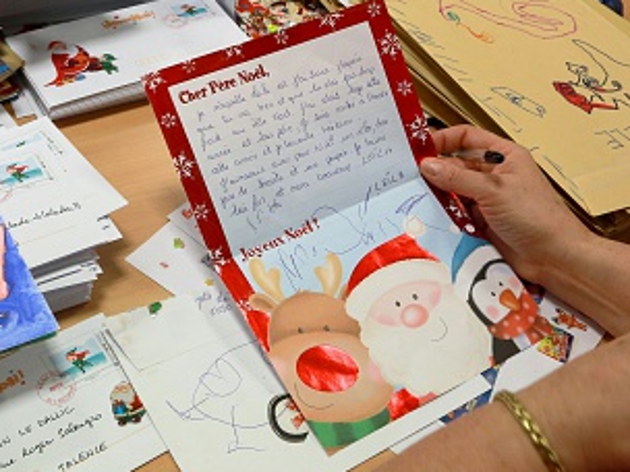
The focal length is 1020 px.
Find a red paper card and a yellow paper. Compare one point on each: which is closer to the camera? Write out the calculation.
Red paper card: at (336, 222), depth ~ 64.3 cm
Yellow paper: at (573, 85), depth ~ 74.6 cm
Depths: 64.3 < 74.6
Closer: red paper card
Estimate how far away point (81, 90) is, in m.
0.729
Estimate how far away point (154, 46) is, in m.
0.774
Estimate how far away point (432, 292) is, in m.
0.615
